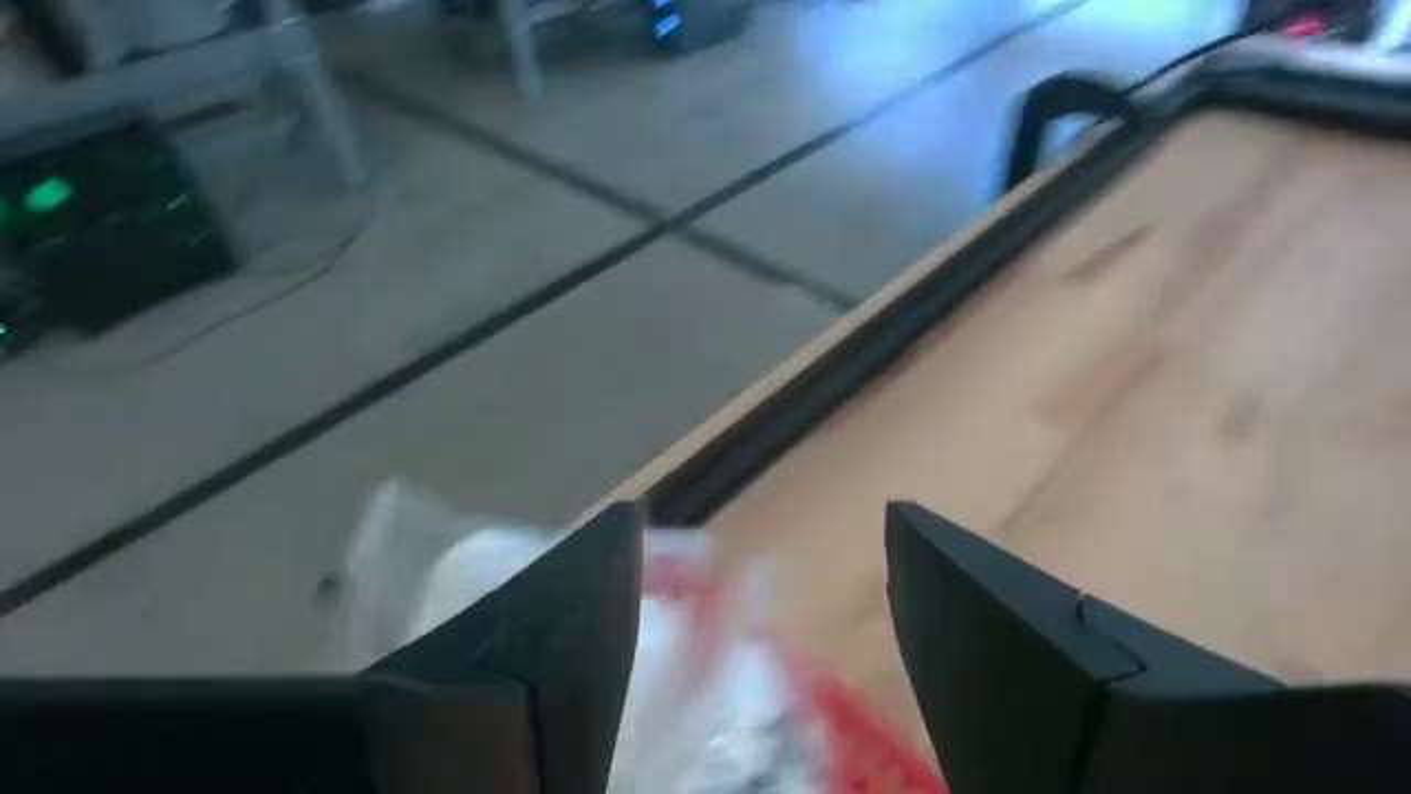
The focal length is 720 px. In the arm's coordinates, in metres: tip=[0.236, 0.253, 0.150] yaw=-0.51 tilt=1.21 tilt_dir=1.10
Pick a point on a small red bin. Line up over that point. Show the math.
Small red bin: pixel (821, 711)
Where the gripper would land: (798, 780)
Error right in the picture ≈ 0.008 m
Error up in the picture ≈ 0.023 m
Picture right, in the arm's axes = (cos(yaw), sin(yaw)) = (cos(-0.51), sin(-0.51)) = (0.873, -0.488)
Picture up, in the arm's axes = (-sin(yaw), cos(yaw)) = (0.488, 0.873)
Move = error right * picture right + error up * picture up = 0.008 * (0.873, -0.488) + 0.023 * (0.488, 0.873) = (0.018, 0.016) m
Goal = tip + move = (0.236, 0.253) + (0.018, 0.016) = (0.254, 0.269) m
Length of the move = sqrt(0.018^2 + 0.016^2) = 0.024 m
Already lined up (within 0.02 m)? 0.024 >= 0.02, so no
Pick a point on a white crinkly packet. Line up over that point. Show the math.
White crinkly packet: pixel (442, 576)
Where the gripper would land: (798, 780)
Error right in the picture ≈ -0.084 m
Error up in the picture ≈ 0.037 m
Picture right, in the arm's axes = (cos(yaw), sin(yaw)) = (cos(-0.51), sin(-0.51)) = (0.873, -0.488)
Picture up, in the arm's axes = (-sin(yaw), cos(yaw)) = (0.488, 0.873)
Move = error right * picture right + error up * picture up = -0.084 * (0.873, -0.488) + 0.037 * (0.488, 0.873) = (-0.055, 0.073) m
Goal = tip + move = (0.236, 0.253) + (-0.055, 0.073) = (0.181, 0.326) m
Length of the move = sqrt((-0.055)^2 + 0.073^2) = 0.091 m
Already lined up (within 0.02 m)? 0.091 >= 0.02, so no
